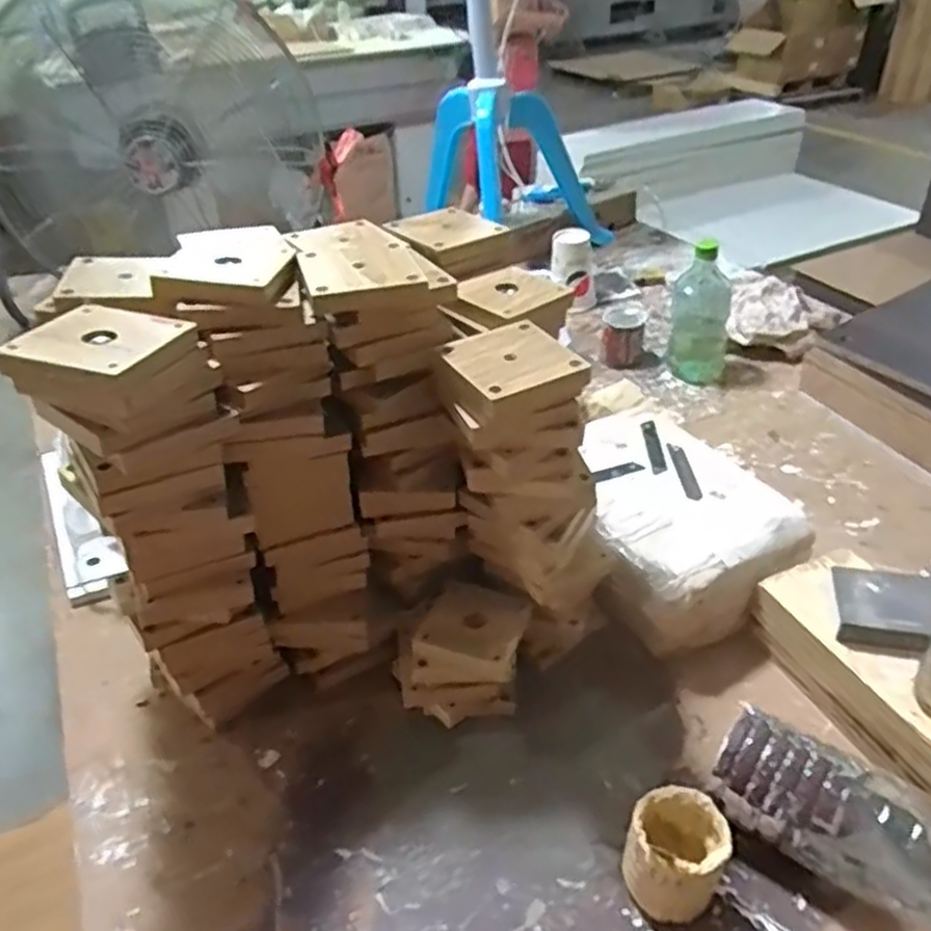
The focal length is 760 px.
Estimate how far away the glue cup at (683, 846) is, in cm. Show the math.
Opposite edges: (676, 785), (676, 924)
True span ~ 10.1 cm
Span in pixels = 924 - 785 = 139 px
Depth = focal length * true span / span in pixels = 760 * 10.1 / 139 = 55.2 cm
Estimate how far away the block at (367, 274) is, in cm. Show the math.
Opposite edges: (299, 271), (424, 272)
True span ~ 9.8 cm
Span in pixels = sqrt((424 - 299)**2 + (272 - 271)**2) = 125 px
Depth = focal length * true span / span in pixels = 760 * 9.8 / 125 = 59.6 cm
